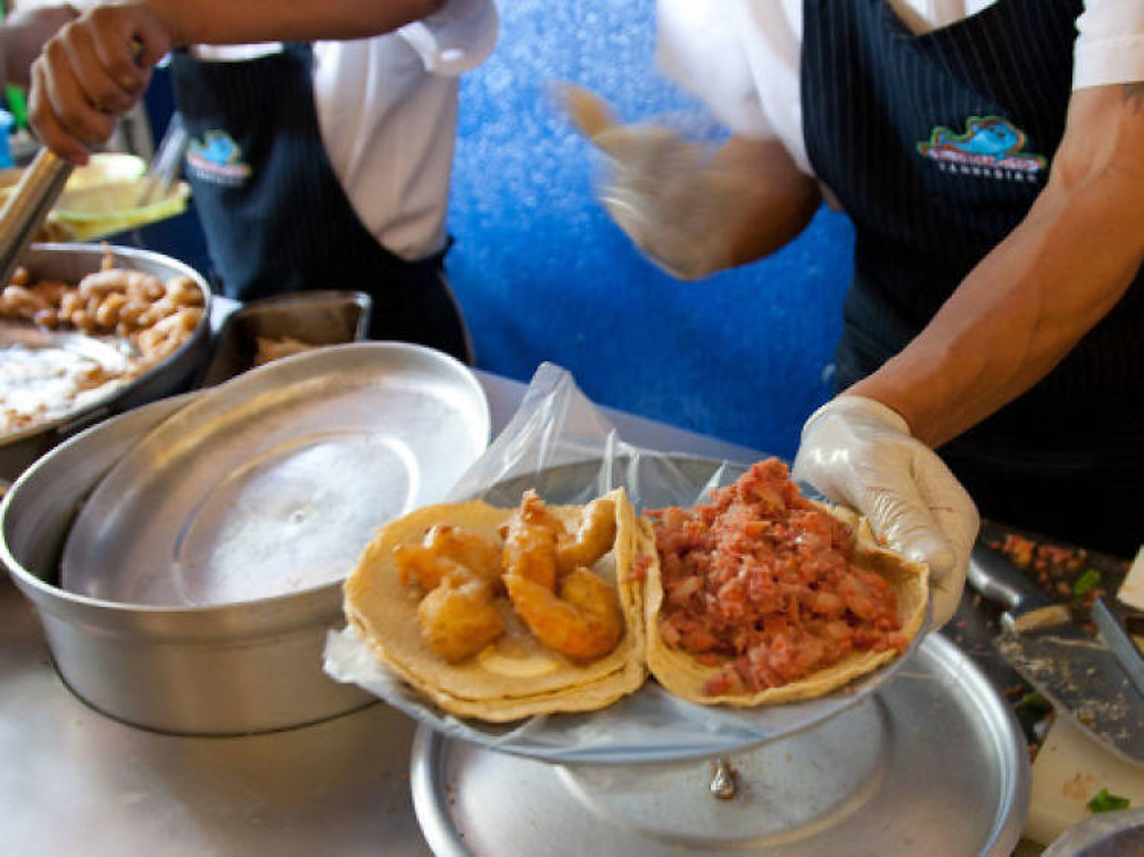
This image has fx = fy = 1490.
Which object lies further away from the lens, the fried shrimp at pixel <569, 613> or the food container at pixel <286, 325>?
The food container.

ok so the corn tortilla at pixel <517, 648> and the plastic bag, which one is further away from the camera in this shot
The plastic bag.

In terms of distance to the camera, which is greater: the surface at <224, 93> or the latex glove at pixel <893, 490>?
The surface at <224, 93>.

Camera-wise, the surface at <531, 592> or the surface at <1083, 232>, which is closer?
The surface at <531, 592>.

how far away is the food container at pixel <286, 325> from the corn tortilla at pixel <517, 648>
52.8 centimetres.

